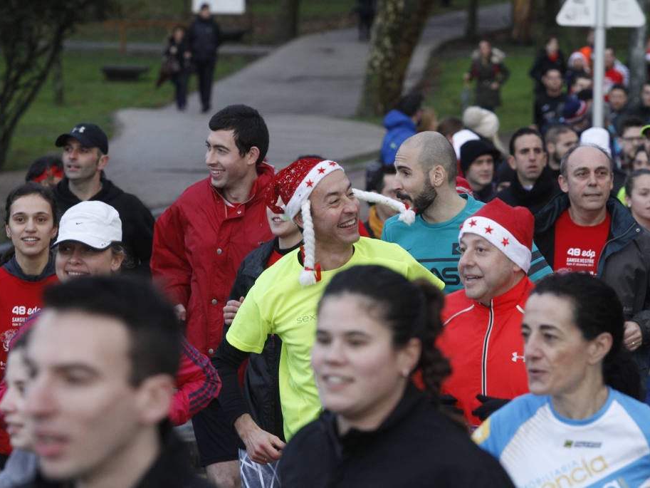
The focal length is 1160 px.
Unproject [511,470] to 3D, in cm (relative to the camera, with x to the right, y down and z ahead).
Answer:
(62, 75, 382)

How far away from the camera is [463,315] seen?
502 centimetres

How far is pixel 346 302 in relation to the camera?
331 cm

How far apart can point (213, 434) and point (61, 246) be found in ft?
4.88

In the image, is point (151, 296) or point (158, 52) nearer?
point (151, 296)

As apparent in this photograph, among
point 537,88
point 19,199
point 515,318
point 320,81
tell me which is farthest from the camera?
point 320,81

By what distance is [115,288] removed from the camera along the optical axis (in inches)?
110

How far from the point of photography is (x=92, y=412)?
8.50 feet

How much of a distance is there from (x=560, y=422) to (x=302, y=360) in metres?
1.52

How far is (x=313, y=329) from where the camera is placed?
16.6ft

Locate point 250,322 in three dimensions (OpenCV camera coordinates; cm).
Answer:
(-34, 35, 520)

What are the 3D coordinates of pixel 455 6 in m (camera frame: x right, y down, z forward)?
(5.62, -10.17, 49.56)

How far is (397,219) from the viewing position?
6.58 metres

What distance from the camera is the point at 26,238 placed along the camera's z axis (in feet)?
19.9

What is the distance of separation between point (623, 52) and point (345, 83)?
1046 cm

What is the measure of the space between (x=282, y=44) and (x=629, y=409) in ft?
117

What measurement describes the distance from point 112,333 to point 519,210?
10.1 feet

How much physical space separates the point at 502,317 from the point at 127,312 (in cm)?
256

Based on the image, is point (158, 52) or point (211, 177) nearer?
point (211, 177)

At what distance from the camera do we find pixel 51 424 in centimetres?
259

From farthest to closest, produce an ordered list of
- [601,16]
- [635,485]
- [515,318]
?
1. [601,16]
2. [515,318]
3. [635,485]

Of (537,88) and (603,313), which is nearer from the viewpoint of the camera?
(603,313)

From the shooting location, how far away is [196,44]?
2502 centimetres
